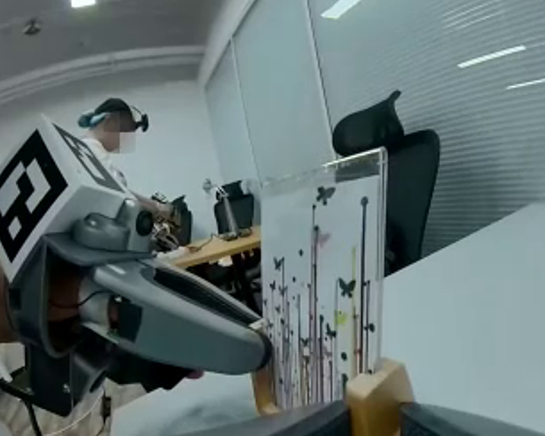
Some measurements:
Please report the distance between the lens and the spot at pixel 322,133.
154.6 cm

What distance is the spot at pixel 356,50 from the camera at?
117.3 cm

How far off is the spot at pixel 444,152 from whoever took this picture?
85.2 cm

